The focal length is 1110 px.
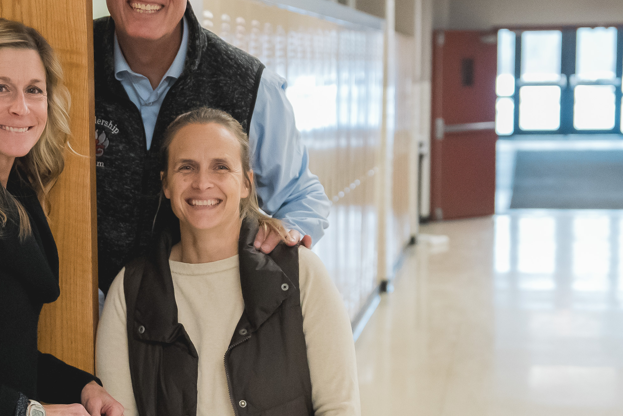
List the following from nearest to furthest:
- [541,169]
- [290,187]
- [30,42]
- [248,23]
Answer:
[30,42], [290,187], [248,23], [541,169]

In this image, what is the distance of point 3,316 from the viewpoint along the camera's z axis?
1716 millimetres

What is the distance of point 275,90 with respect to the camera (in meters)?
2.23

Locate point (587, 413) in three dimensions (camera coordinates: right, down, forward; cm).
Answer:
(137, 103, 570)

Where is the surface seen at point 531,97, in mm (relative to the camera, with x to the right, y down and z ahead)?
(5396, -2708, 28707)

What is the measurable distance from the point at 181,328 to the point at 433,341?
567cm

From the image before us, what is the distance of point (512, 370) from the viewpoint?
6589 millimetres

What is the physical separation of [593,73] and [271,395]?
2828cm

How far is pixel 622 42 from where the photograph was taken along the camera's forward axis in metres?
29.0

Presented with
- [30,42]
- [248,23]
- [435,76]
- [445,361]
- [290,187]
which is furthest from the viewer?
[435,76]

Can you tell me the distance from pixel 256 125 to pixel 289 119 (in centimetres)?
8

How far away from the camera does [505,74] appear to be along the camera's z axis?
28132mm

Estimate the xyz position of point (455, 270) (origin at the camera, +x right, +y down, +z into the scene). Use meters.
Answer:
(1.30, 0.58, 10.41)

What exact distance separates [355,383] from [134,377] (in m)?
0.38

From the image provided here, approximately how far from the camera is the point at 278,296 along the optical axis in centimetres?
185

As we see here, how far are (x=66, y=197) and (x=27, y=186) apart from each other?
10cm

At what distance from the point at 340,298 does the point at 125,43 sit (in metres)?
0.66

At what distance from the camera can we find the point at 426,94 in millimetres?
13900

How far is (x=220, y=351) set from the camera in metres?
1.85

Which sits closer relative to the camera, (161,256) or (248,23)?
(161,256)

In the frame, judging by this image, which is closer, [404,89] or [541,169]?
[404,89]

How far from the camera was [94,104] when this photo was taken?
2045 millimetres

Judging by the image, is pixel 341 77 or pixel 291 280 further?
pixel 341 77
